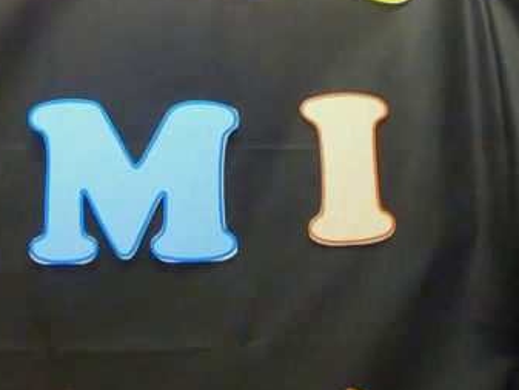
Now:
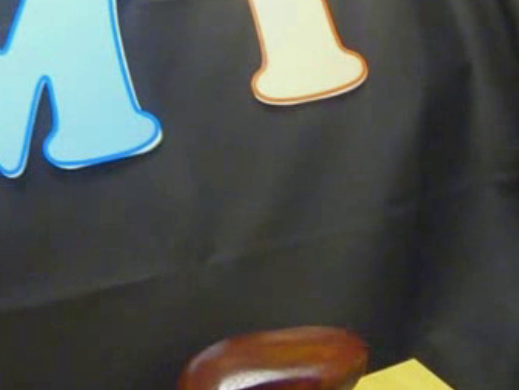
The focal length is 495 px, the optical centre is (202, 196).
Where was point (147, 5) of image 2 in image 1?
[246, 150]
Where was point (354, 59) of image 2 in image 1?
[388, 218]
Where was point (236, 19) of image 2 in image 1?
[308, 172]
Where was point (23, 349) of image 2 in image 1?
[94, 381]
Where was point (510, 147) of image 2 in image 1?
[489, 295]
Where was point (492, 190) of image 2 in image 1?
[466, 325]
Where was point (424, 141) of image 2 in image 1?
[424, 282]
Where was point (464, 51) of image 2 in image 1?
[473, 217]
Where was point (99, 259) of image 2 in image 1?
[170, 328]
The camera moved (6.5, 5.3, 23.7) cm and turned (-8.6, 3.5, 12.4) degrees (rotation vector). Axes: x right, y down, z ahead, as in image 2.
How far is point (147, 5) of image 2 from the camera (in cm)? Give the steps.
Match in image 1: (246, 150)
Lens distortion: too large to triangulate
Estimated depth ≈ 58.2 cm
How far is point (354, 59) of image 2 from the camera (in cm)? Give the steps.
Match in image 1: (388, 218)
Lens distortion: too large to triangulate
Estimated depth ≈ 63.2 cm
